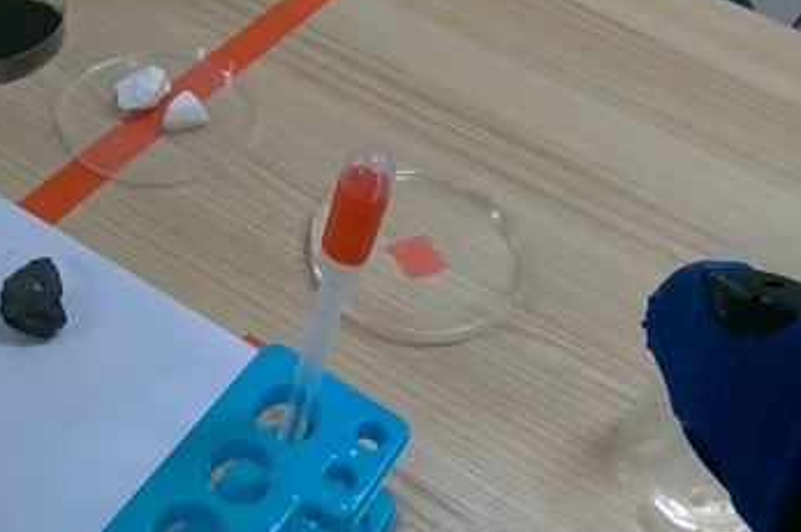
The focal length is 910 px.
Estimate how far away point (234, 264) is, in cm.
37.9
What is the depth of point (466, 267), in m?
0.395
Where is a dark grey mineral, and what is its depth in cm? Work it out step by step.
Pixel: (31, 290)
Edges: (26, 264), (36, 335)
Apparent span = √((36 − 26)² + (335 − 264)²) = 72 px
True span ≈ 2.7 cm
Depth = focal length × true span ÷ apparent span = 910 × 2.7 ÷ 72 = 34.1 cm
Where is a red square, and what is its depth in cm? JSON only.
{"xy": [417, 255], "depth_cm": 39.5}
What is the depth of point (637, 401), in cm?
34.7
